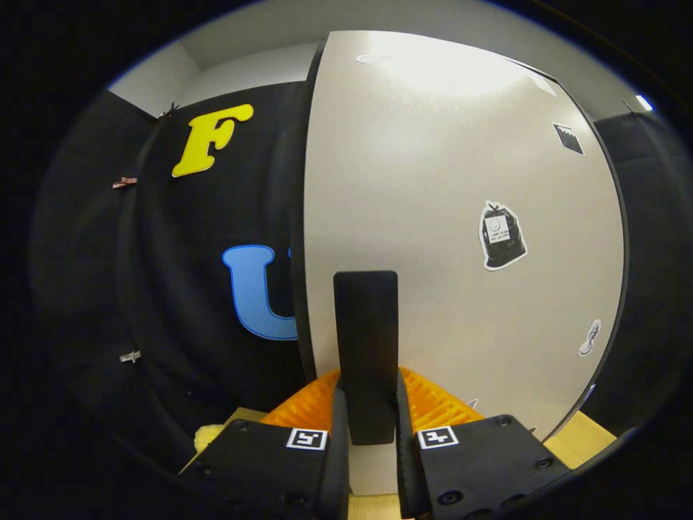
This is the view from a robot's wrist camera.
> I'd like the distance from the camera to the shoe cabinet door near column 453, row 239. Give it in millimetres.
Approximately 152 mm.
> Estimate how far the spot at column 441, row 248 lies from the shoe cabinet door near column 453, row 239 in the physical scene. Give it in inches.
Approximately 0.5 in.
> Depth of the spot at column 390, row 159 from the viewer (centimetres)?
Approximately 15.3 cm.
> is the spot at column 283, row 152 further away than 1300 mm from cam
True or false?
False.
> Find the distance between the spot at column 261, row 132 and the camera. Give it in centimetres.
Approximately 63.4 cm.
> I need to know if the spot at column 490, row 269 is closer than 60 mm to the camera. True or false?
False.
